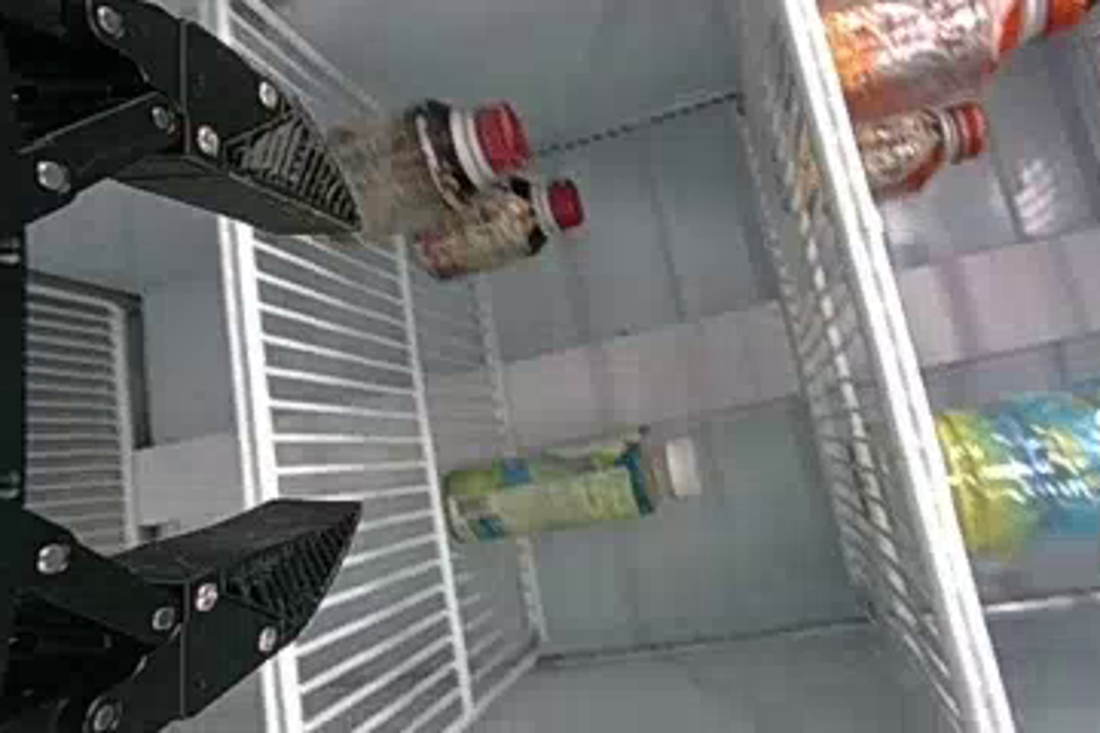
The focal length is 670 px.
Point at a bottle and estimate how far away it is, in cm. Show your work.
Position in the image: (520, 215)
Edges: (423, 267), (576, 190)
Span in the image = √((576 - 423)² + (267 - 190)²) = 171 px
Actual span ≈ 13.1 cm
Distance = focal length · actual span / span in the image = 670 · 13.1 / 171 = 51.3 cm
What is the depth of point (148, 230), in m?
0.65
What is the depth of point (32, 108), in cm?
10.6
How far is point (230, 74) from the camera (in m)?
0.14
